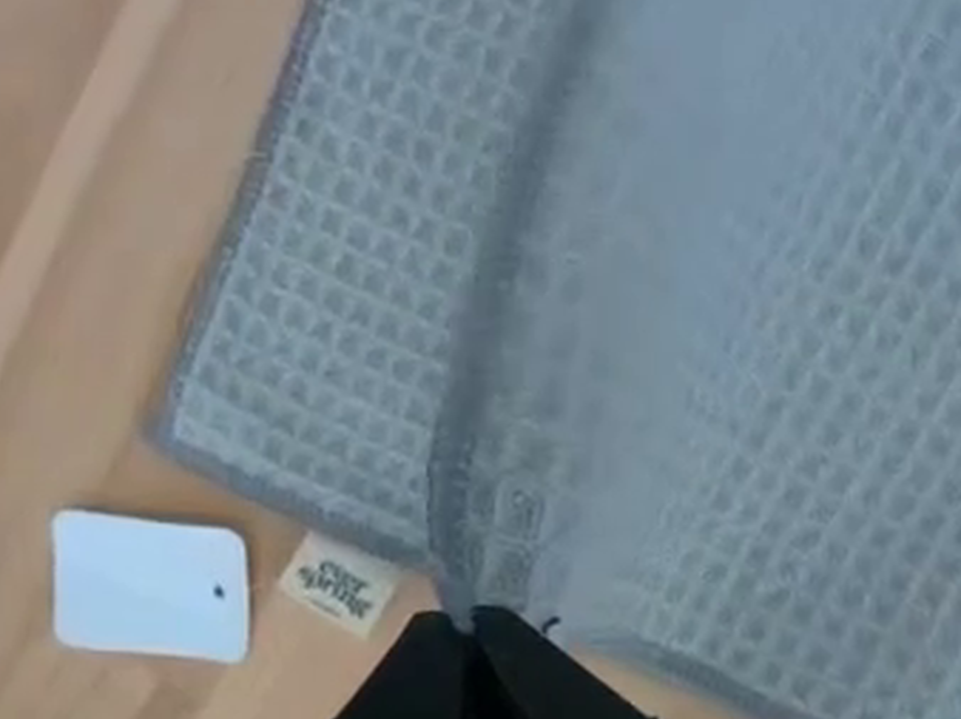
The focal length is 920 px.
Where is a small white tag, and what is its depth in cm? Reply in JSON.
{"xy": [336, 578], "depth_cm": 21.3}
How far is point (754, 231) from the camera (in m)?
0.189
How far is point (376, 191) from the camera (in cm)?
19.8
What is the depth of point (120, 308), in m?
0.209
